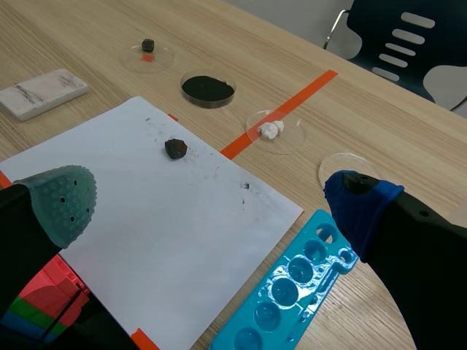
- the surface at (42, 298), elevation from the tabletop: 0.028 m
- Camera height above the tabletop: 0.282 m
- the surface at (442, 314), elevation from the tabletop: 0.216 m
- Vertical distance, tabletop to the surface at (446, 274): 0.223 m
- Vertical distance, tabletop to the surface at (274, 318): 0.015 m
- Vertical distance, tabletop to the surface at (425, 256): 0.220 m
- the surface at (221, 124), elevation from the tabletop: 0.000 m
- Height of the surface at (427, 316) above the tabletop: 0.211 m
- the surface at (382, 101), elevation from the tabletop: 0.000 m
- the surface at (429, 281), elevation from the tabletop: 0.218 m
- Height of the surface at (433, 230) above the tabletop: 0.226 m
